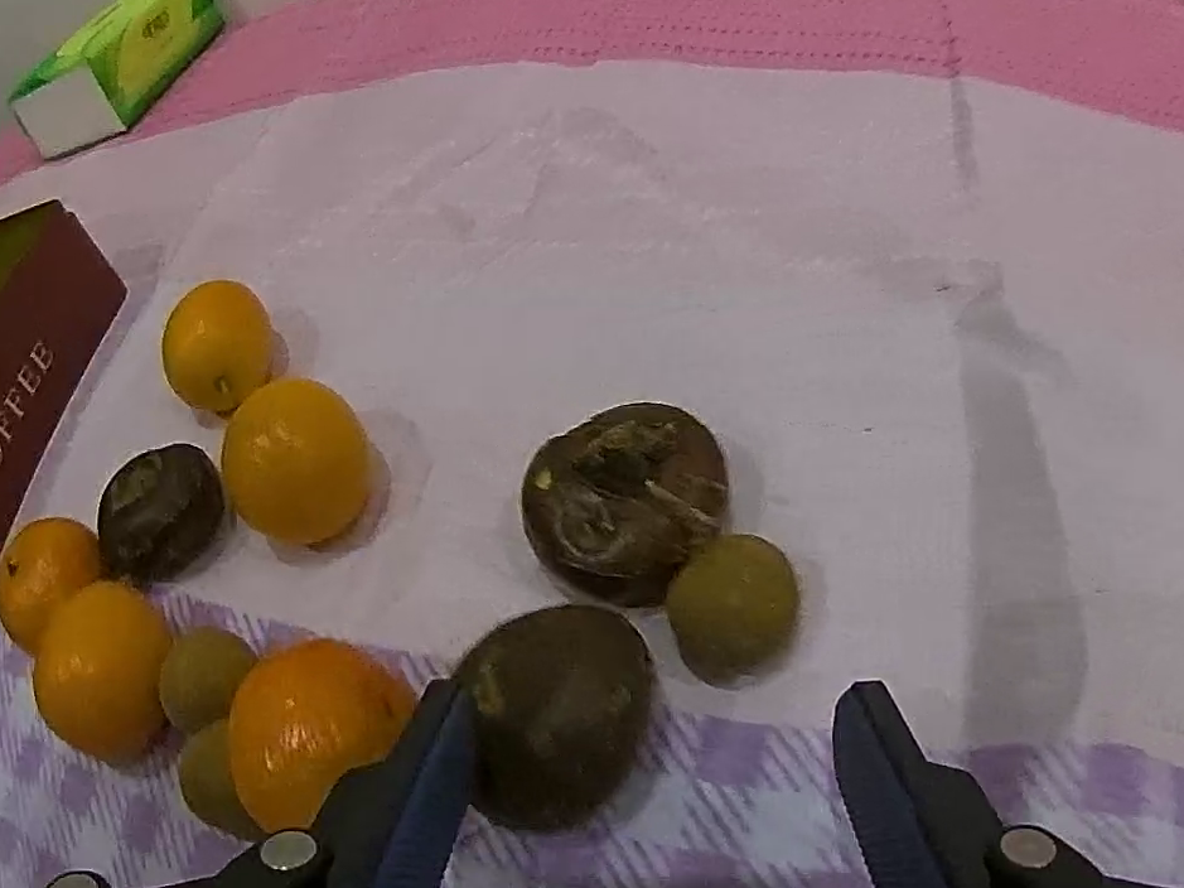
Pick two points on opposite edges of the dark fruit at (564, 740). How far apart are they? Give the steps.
Actual span ≈ 3.8 cm
Endpoints: (545, 610), (577, 825)
Span in the image = √((577 − 545)² + (825 − 610)²) = 217 px
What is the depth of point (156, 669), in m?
0.145
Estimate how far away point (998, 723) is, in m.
0.135
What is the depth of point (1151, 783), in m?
0.116
